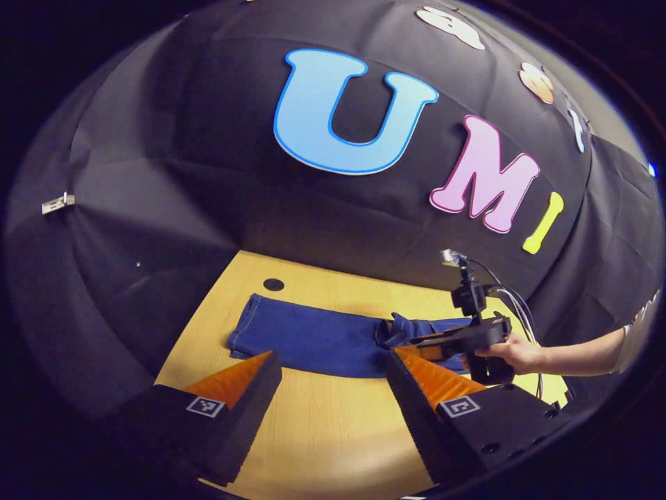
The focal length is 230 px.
Need depth of pixel (501, 157) from the camera. [millimeters] Tell me briefly.

Somewhere near 412mm.

Depth ordering question: pixel (471, 157) in front of pixel (478, 238) relative to the camera? Write 1 for yes and 0 for no.

1

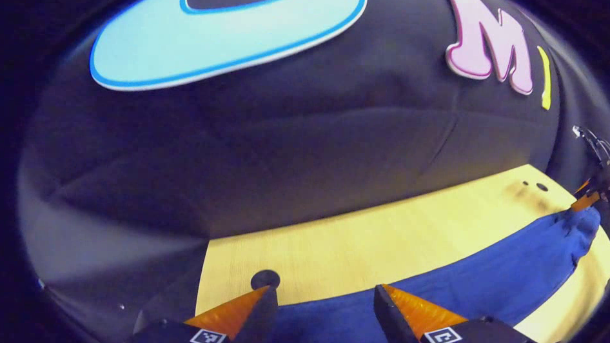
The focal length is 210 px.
Need depth of pixel (280, 315) from the camera. [millimeters] Tell me briefly.

Somewhere near 231mm.

Depth ordering question: the jeans at pixel (429, 293) in front of pixel (316, 273) relative to the camera? Write 1 for yes and 0 for no.

1

